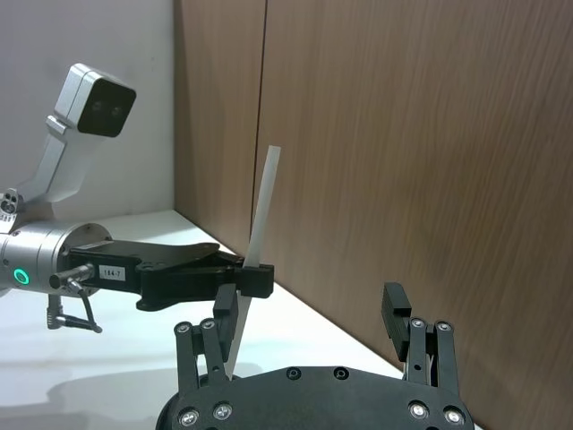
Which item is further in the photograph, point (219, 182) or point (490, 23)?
point (219, 182)

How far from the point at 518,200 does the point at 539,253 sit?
0.055m

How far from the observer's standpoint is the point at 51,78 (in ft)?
2.321

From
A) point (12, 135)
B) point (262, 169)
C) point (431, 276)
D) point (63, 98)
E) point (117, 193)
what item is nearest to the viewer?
point (63, 98)

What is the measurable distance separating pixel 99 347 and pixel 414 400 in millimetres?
475

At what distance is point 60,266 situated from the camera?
0.243 meters

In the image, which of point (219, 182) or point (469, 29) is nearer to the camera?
point (469, 29)

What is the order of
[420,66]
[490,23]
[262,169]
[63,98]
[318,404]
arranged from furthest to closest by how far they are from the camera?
1. [262,169]
2. [420,66]
3. [490,23]
4. [63,98]
5. [318,404]

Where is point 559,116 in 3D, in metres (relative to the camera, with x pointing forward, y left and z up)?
(0.308, -0.239, 0.087)

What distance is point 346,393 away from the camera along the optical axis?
0.371ft

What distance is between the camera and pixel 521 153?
0.334 metres

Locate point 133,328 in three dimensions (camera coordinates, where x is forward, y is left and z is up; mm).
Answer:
(507, 224, -164)

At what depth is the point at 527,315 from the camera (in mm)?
354

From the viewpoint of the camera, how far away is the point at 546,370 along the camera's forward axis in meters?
0.350

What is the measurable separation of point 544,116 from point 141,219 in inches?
33.36

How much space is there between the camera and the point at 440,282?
16.64 inches

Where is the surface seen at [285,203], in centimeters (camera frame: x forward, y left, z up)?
(61.8, 0.5, 2.0)

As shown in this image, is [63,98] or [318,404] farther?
[63,98]

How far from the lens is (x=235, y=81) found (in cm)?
67.2

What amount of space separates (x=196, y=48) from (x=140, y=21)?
0.491ft

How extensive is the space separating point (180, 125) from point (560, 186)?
31.09 inches

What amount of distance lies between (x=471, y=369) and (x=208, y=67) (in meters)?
0.705

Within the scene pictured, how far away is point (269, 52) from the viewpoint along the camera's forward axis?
1.921 ft
